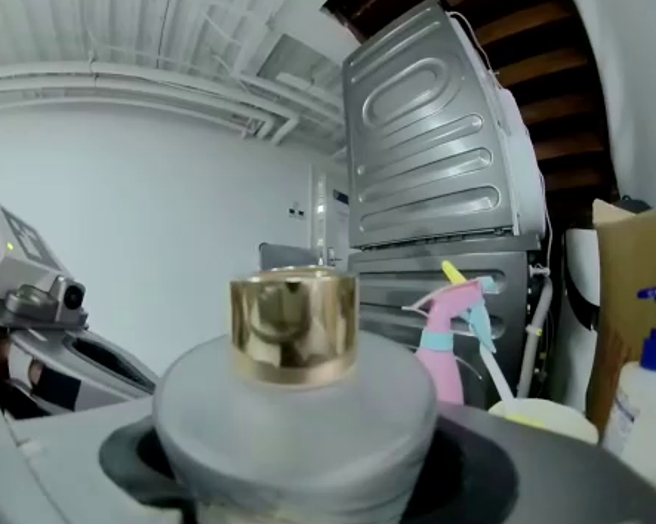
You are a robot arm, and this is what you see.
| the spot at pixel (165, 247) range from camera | 1470 millimetres |
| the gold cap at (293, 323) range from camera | 66 millimetres |
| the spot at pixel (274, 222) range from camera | 2158 millimetres |
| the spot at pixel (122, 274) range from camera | 1239 millimetres |
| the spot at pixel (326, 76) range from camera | 1642 millimetres |
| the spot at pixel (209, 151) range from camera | 1766 millimetres |
